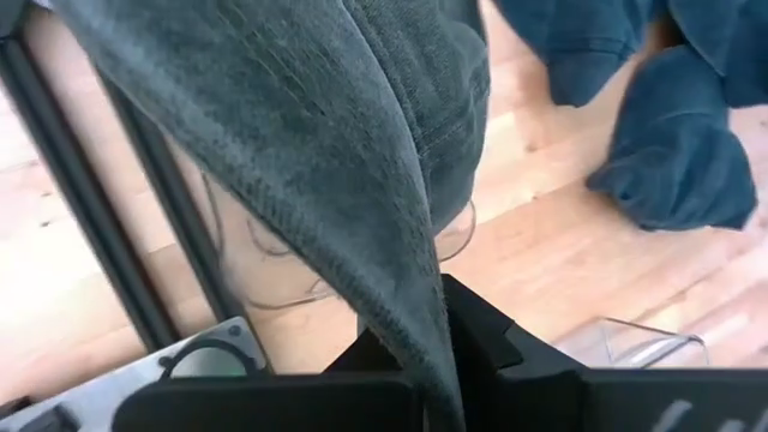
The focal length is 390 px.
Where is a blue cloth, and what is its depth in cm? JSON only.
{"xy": [673, 175], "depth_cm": 37.5}
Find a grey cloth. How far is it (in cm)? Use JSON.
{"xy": [318, 96], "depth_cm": 6.9}
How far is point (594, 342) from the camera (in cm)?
44.7
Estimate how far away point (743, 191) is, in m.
0.41
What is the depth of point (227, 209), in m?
0.32
